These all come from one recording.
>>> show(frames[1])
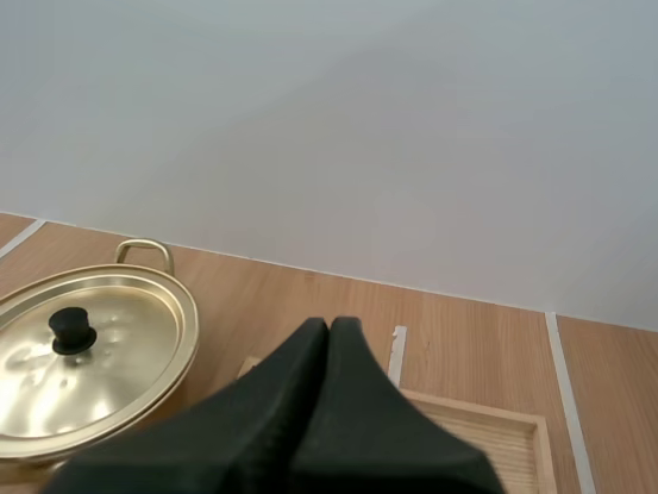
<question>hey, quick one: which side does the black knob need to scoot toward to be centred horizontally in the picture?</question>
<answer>Right.</answer>
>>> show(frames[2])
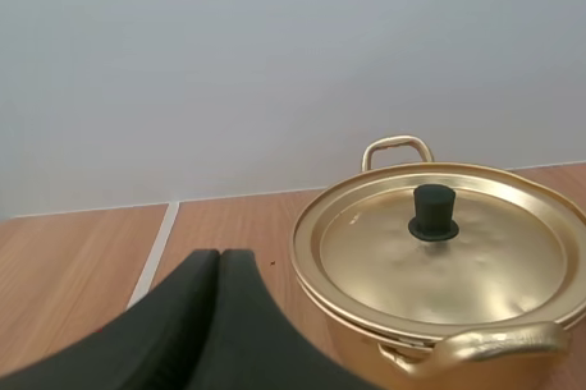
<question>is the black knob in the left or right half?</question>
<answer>Right.</answer>
